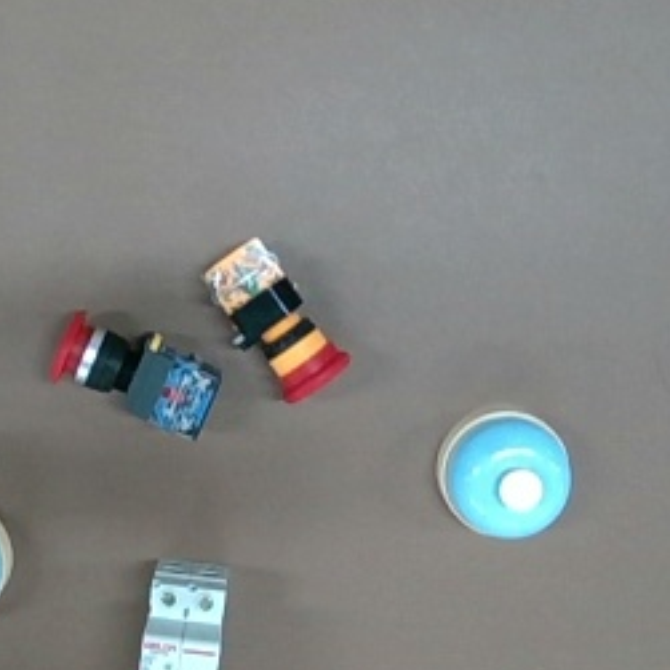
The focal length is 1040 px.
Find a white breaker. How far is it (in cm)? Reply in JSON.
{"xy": [188, 591], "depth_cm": 48.6}
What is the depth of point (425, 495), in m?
0.523
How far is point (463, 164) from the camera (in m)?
0.505
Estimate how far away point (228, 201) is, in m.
0.508
